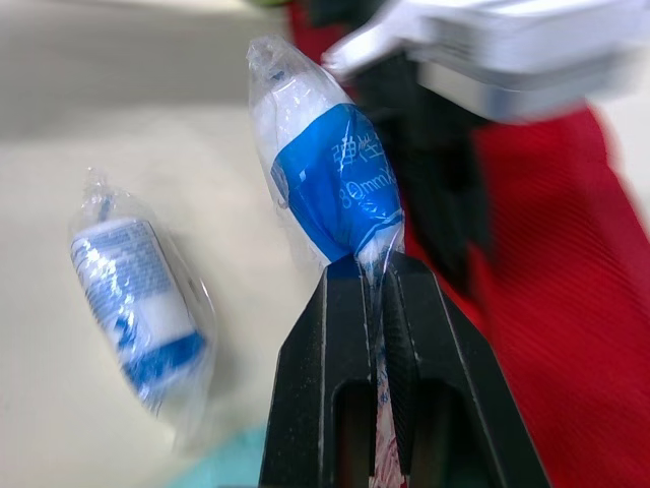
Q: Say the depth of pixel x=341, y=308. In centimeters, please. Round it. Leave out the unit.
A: 7
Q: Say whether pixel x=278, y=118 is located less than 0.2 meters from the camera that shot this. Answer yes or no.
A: yes
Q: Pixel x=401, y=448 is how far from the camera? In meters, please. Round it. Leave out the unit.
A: 0.07
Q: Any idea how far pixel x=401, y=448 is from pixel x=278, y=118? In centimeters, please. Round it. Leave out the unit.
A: 8
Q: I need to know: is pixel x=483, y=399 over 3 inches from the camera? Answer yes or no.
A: no
